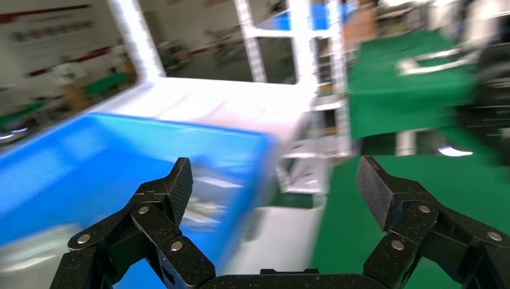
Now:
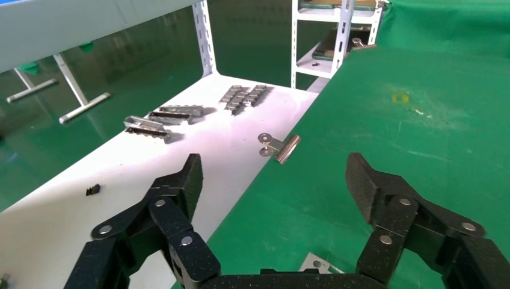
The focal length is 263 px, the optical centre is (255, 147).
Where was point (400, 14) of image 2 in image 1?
[359, 100]
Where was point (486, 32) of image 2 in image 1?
[437, 106]
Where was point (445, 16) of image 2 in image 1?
[399, 97]
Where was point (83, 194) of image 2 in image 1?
out of view
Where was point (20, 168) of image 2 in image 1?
out of view
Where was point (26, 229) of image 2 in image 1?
out of view
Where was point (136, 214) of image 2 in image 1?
on the gripper
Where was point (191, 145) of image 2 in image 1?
out of view
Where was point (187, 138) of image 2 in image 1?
out of view
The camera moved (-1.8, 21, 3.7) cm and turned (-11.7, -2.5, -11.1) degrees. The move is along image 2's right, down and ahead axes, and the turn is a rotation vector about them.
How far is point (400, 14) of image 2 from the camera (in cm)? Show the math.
In image 1: (359, 100)
Lens distortion: small
Corrected for the turn = (359, 100) rotated by (11.7, 2.5, 11.1) degrees = (391, 65)
Shift in y = 65 - 14 = 51 px
Pixels from centre = 65 - 147 = -82 px
Depth = (focal length * move down - pixels from centre * move ahead) / shift = (263 * 21 - (-82) * 3.7) / 51 = (5523 - (-303.4)) / 51 = 5826.4 / 51 = 114.2 cm
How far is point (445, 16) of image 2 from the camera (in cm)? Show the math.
In image 1: (399, 97)
Lens distortion: small
Corrected for the turn = (399, 97) rotated by (11.7, 2.5, 11.1) degrees = (435, 70)
Shift in y = 70 - 16 = 54 px
Pixels from centre = 70 - 147 = -77 px
Depth = (focal length * move down - pixels from centre * move ahead) / shift = (263 * 21 - (-77) * 3.7) / 54 = (5523 - (-284.9)) / 54 = 5807.9 / 54 = 107.6 cm
